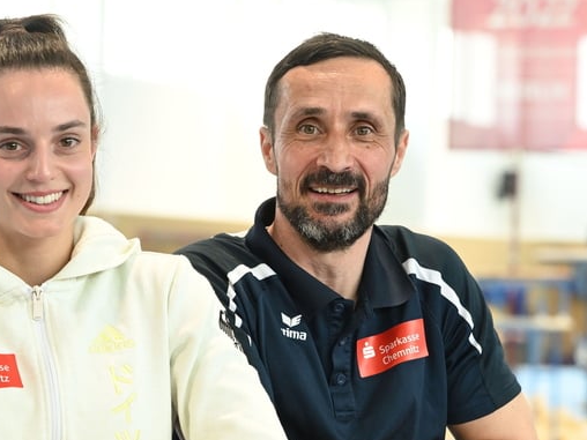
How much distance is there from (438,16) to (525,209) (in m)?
3.46

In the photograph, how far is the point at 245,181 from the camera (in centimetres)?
1347

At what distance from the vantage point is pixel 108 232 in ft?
5.99

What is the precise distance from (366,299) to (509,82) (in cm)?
518

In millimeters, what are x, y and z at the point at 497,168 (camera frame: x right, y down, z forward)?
(2497, -634, 17263)

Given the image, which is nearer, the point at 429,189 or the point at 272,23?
the point at 272,23

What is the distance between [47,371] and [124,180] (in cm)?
1051

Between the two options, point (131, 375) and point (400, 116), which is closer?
point (131, 375)

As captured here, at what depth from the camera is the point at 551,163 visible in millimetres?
16881

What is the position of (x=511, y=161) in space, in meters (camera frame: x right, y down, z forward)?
(2.62, -0.71, 16.97)

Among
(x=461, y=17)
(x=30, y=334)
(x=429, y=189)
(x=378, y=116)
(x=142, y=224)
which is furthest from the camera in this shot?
(x=429, y=189)

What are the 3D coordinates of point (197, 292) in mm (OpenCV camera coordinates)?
(-127, 96, 1832)

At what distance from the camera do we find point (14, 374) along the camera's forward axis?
5.49 ft

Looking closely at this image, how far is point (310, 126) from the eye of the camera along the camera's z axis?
7.25 feet

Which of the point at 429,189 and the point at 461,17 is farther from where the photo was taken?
the point at 429,189

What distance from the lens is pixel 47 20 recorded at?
190 cm

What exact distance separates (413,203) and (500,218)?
164 inches

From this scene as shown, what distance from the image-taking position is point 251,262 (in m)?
2.18

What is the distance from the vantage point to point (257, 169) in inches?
526

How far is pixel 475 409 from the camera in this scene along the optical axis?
227cm

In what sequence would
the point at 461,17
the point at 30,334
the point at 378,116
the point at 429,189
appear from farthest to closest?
the point at 429,189
the point at 461,17
the point at 378,116
the point at 30,334

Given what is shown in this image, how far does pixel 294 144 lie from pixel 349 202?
0.43ft

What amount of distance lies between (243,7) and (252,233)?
36.8 feet
